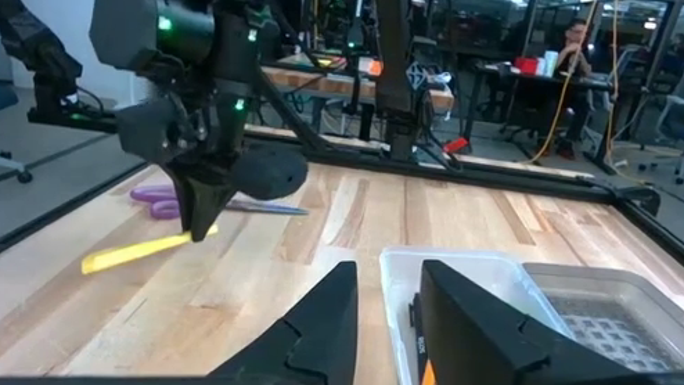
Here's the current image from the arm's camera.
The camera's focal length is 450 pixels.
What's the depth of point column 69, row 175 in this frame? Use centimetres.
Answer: Looks like 269.3cm.
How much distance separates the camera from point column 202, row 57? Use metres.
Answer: Approximately 0.343m.
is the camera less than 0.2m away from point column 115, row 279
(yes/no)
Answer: no
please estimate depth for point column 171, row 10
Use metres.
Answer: The depth is 0.310m.
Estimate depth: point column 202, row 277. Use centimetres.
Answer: Approximately 40.5cm.
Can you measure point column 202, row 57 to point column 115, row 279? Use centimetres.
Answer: About 20.3cm apart.
